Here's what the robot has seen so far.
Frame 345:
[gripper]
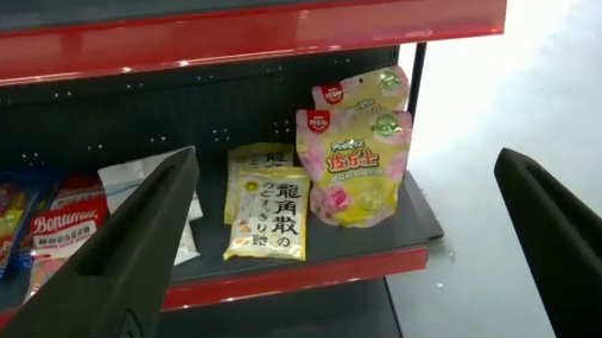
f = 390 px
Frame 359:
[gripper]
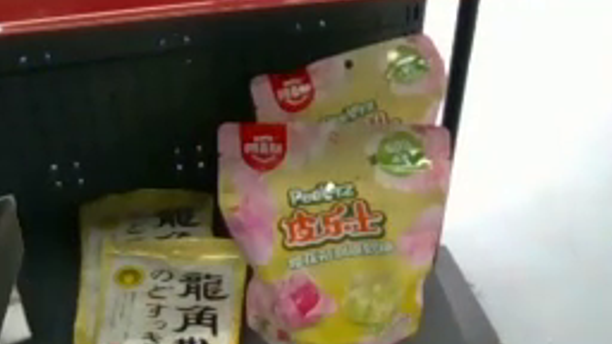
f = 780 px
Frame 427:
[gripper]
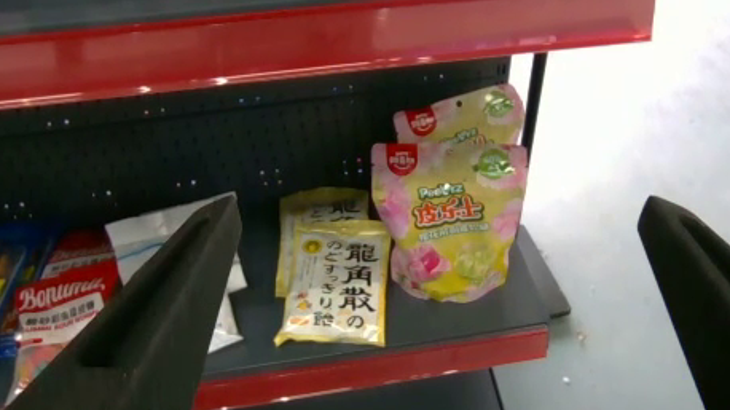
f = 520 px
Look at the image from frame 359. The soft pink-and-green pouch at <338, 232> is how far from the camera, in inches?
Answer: 23.8 inches
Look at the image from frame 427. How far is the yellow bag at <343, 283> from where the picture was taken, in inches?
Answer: 26.3 inches
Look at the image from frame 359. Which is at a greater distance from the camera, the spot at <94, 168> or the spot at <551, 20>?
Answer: the spot at <551, 20>
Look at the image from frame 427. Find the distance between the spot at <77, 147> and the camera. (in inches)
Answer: 29.0 inches
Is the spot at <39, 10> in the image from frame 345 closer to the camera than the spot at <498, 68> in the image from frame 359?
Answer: yes
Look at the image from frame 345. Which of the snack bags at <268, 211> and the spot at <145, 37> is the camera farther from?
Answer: the snack bags at <268, 211>
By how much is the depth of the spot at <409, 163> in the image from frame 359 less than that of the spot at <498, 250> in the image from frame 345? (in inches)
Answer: 24.6 inches
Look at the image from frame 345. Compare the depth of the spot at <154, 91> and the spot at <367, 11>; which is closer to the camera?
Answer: the spot at <367, 11>
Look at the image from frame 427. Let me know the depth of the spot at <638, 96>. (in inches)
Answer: 70.7 inches
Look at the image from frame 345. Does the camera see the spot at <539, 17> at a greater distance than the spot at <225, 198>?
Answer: yes
